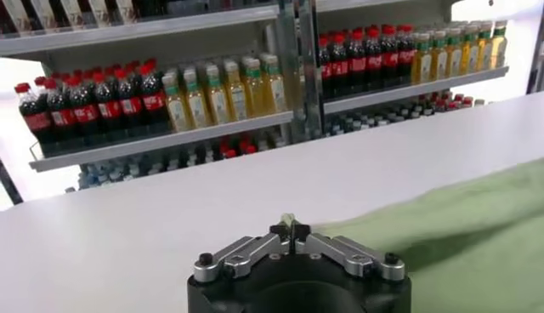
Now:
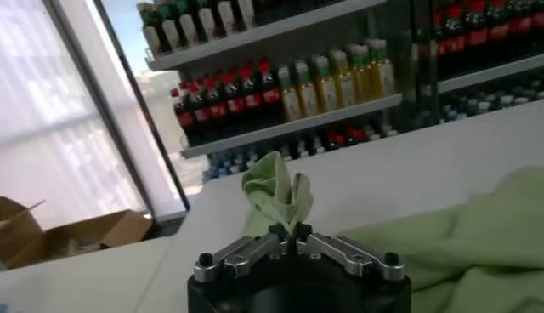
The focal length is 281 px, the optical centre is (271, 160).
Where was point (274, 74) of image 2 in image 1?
[158, 79]
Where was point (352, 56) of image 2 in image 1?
[244, 68]
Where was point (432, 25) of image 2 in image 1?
[317, 47]
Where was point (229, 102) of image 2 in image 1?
[100, 106]
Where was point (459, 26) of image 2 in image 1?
[343, 53]
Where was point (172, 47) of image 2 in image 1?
[17, 28]
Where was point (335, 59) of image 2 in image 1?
[226, 69]
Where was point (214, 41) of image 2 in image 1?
[80, 30]
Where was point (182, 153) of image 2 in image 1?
[32, 165]
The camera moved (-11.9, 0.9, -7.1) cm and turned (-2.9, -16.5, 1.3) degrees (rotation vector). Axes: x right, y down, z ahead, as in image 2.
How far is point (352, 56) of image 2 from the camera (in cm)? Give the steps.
Match in image 1: (244, 68)
Lens distortion: small
Corrected for the turn = (244, 68) rotated by (2.9, 16.5, -1.3) degrees = (324, 50)
Parallax in x = 324 - 352 = -28 px
Pixels from centre = 324 - 271 = 53 px
Depth = (focal length × move right - pixels from centre × move ahead) / parallax = (281 × (-11.9) - 53 × (-7.1)) / (-28) = (-3343.9 - (-376.3)) / (-28) = -2967.6 / (-28) = 106.0 cm
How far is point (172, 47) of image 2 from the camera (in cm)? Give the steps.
Match in image 1: (17, 28)
Lens distortion: small
Corrected for the turn = (17, 28) rotated by (2.9, 16.5, -1.3) degrees = (130, 40)
Parallax in x = 130 - 172 = -42 px
Pixels from centre = 130 - 271 = -141 px
Depth = (focal length × move right - pixels from centre × move ahead) / parallax = (281 × (-11.9) - (-141) × (-7.1)) / (-42) = (-3343.9 - 1001.1) / (-42) = -4345 / (-42) = 103.5 cm
